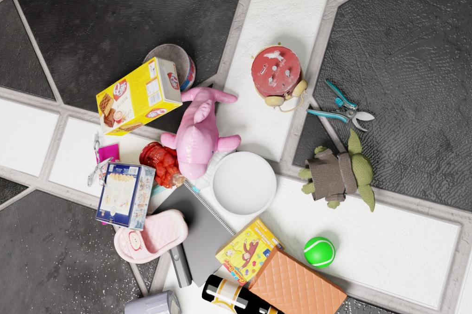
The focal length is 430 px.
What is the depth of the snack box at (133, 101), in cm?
101.8
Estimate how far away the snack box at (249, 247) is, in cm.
94.9
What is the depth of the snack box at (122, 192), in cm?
99.7
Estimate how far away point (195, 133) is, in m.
0.887
